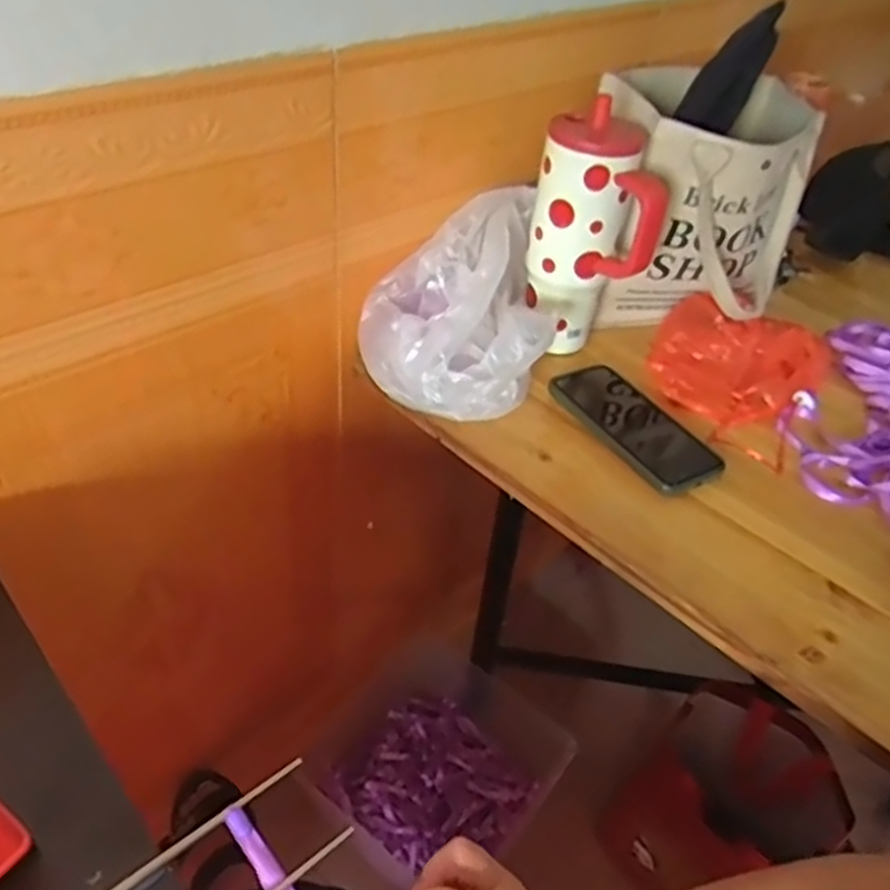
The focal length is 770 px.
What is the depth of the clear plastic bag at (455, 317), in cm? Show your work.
Endpoints: (479, 194), (479, 421)
Actual size ≈ 20.5 cm
Size in the image = 421 − 194 = 227 px
Distance from the camera = focal length × actual size / size in the image = 770 × 20.5 / 227 = 69.5 cm
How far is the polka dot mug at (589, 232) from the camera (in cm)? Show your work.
Endpoints: (608, 94), (562, 355)
Actual size ≈ 24.4 cm
Size in the image = √((608 − 562)² + (355 − 94)²) = 265 px
Distance from the camera = focal length × actual size / size in the image = 770 × 24.4 / 265 = 70.9 cm
